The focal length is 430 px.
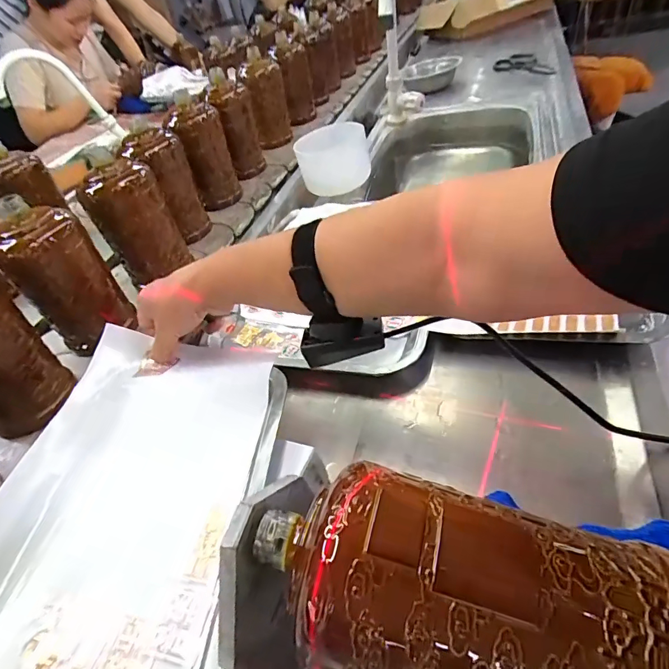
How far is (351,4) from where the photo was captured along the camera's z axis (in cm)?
138.1

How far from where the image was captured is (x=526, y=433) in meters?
0.358

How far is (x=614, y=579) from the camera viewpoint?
0.545ft

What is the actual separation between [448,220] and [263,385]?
0.776ft

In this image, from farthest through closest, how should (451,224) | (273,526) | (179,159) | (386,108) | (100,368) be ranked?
(386,108) > (179,159) > (100,368) > (451,224) > (273,526)

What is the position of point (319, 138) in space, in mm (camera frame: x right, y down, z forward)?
(-24, -310, 687)

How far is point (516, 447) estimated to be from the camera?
14.24 inches

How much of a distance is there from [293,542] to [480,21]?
67.67 inches

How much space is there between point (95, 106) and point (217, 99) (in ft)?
1.794

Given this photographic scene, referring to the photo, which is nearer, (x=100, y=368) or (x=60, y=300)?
(x=100, y=368)

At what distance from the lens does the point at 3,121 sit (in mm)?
1454

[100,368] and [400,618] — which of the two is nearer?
[400,618]

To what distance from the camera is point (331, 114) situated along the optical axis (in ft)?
3.463

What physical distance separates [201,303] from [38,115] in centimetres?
157.6

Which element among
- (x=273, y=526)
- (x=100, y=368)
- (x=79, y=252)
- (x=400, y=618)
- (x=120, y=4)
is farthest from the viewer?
(x=120, y=4)

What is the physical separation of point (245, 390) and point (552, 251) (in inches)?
11.33

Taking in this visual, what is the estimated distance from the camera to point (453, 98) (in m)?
1.063

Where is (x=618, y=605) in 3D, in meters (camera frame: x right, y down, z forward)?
(0.104, 0.099, 0.159)

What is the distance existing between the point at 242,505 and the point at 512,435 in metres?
0.243

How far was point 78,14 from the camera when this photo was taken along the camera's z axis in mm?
1414

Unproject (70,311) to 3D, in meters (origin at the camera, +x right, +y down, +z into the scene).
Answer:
(-0.295, -0.025, 0.484)

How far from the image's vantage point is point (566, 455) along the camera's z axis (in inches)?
13.77

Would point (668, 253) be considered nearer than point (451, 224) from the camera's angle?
Yes
